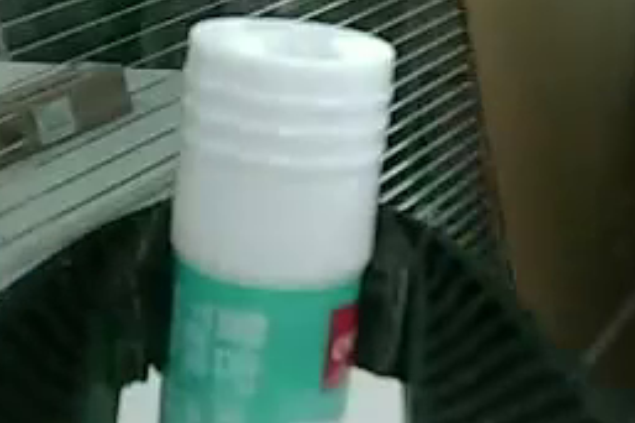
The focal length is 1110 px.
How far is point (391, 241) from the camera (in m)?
0.13
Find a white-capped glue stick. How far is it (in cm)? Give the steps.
Pixel: (275, 298)
Edge pixels: (168, 338), (352, 353)
Span in the image = √((352 - 168)² + (353 - 338)²) = 185 px
Actual span ≈ 2.0 cm
Depth = focal length × actual span / span in the image = 1110 × 2.0 / 185 = 12.0 cm
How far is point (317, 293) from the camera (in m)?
0.12
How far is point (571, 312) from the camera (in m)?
1.35
